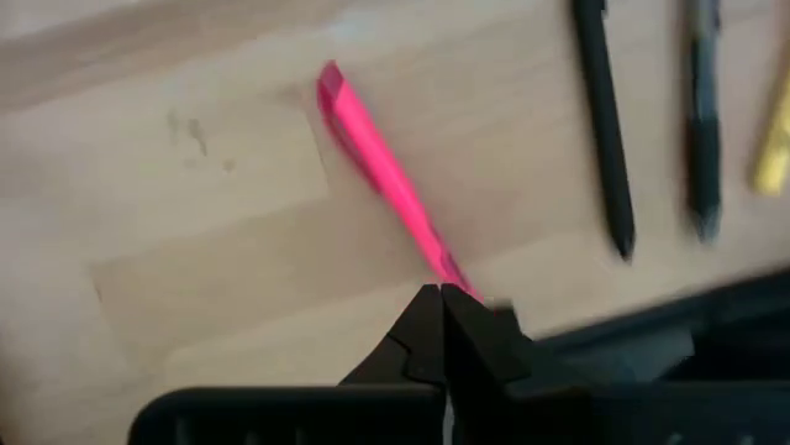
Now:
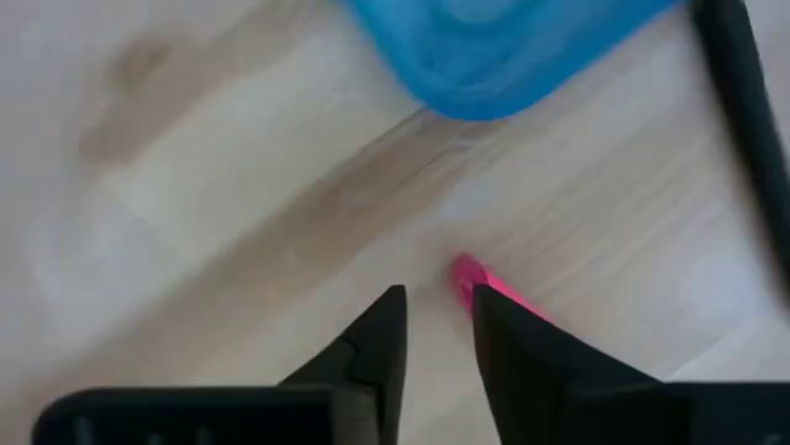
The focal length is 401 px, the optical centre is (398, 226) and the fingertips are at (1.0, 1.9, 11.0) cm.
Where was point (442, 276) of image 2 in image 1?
[314, 84]
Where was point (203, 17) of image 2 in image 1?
out of view
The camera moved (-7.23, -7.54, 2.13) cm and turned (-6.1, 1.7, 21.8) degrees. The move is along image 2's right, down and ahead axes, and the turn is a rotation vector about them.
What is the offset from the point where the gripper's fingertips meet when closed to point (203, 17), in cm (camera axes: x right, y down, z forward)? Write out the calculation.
In image 1: out of view, so can't triangulate
Depth ≈ 11.2 cm
Right of the camera = (x − centre x) × depth / focal length = (203 − 398) × 11.2 / 401 = -5.4 cm
Down from the camera = (y − centre y) × depth / focal length = (17 − 226) × 11.2 / 401 = -5.8 cm
Offset = (right, down, depth) − fingertips = (-5.4, -5.8, 11.2) − (1.0, 1.9, 11.0) = (-6.4, -7.7, 0.2) cm
Between the fingers? no
